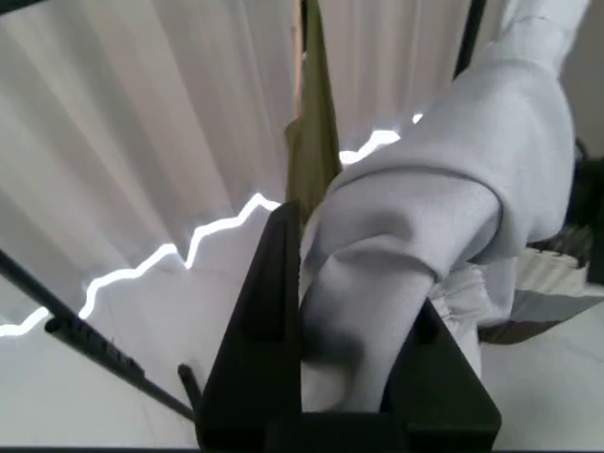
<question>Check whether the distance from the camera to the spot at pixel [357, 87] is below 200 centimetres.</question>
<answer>yes</answer>
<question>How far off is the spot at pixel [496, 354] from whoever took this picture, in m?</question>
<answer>1.232 metres</answer>
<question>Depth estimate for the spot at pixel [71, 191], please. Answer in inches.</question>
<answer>47.1 inches</answer>
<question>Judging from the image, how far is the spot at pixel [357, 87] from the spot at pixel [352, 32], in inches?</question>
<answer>9.3 inches</answer>
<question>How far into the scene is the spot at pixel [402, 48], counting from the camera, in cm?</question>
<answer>150.6 centimetres</answer>
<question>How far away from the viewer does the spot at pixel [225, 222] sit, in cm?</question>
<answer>162.5 centimetres</answer>
